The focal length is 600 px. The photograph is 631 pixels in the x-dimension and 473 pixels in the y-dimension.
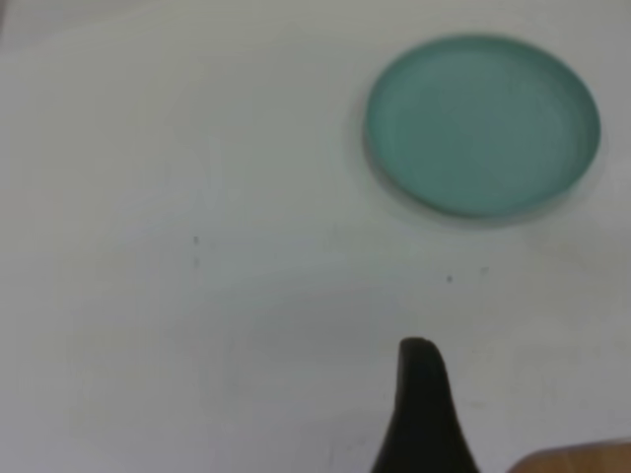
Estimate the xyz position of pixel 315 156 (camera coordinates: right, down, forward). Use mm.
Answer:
(-6, -78, 535)

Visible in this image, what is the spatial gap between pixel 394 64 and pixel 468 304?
0.778ft

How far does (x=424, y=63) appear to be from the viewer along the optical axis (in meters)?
0.569

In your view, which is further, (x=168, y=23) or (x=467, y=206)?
(x=168, y=23)

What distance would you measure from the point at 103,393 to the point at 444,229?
0.953 ft

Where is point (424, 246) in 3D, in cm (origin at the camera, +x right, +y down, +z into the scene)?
(8.2, 0.3, 48.7)

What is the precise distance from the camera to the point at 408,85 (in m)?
0.561

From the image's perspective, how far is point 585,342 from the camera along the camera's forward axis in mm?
443

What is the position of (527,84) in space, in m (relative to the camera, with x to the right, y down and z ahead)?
(0.187, -0.146, 0.555)

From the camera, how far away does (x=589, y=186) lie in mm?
505

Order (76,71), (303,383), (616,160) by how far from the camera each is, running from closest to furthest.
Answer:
(303,383)
(616,160)
(76,71)

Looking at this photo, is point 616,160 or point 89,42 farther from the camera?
point 89,42

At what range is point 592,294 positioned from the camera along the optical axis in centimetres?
46.0

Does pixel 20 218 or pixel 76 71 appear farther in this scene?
pixel 76 71

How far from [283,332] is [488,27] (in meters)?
0.368

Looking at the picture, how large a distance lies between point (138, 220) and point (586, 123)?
39.3 cm

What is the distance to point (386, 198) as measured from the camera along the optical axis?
1.673 feet

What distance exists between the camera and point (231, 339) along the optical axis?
0.458 meters

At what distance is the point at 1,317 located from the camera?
0.478 meters

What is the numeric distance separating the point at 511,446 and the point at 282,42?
1.387 ft

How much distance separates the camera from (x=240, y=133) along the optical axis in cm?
55.2

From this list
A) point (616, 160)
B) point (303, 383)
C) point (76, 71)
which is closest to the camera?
point (303, 383)

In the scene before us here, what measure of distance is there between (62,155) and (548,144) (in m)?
0.430
